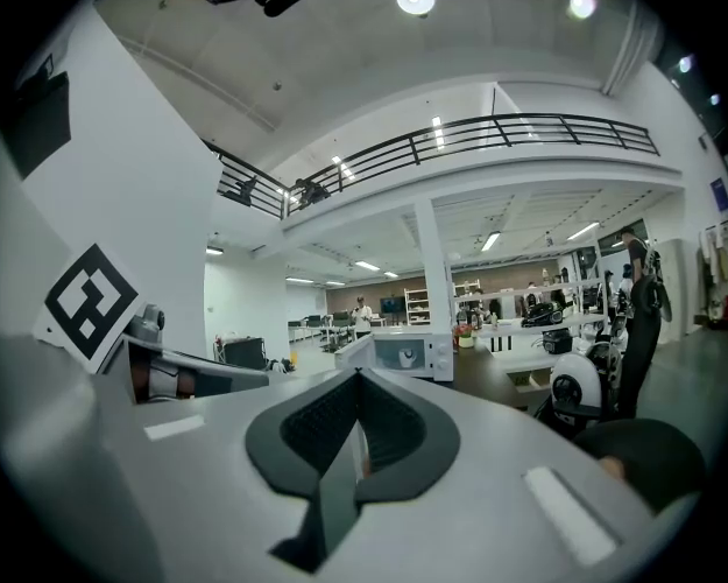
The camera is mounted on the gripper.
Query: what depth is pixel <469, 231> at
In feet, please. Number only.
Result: 11.0
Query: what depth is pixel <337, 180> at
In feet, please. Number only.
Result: 8.7
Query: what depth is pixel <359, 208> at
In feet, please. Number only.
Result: 7.3
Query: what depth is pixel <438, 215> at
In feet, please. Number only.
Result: 8.9
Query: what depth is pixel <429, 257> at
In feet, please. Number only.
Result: 6.0
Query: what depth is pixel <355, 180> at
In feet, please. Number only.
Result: 8.6
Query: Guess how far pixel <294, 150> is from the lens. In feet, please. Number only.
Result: 10.6
